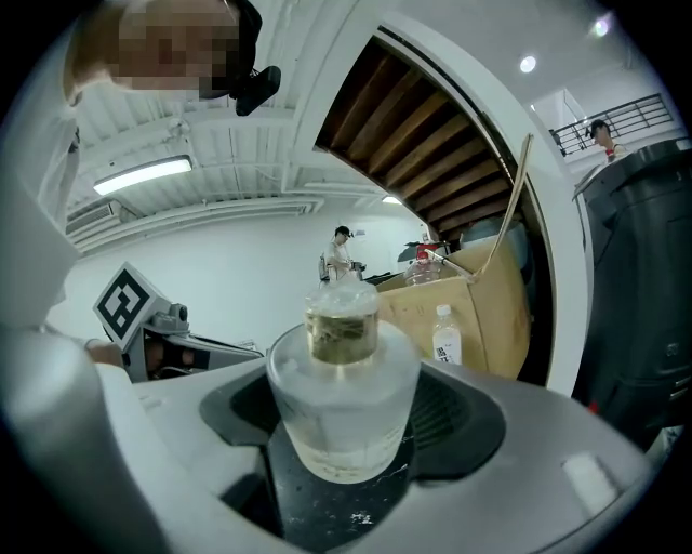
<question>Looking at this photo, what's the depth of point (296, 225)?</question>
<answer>About 2.71m.</answer>
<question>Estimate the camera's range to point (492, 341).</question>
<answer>About 0.28m.</answer>
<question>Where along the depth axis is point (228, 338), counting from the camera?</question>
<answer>About 2.08m.</answer>
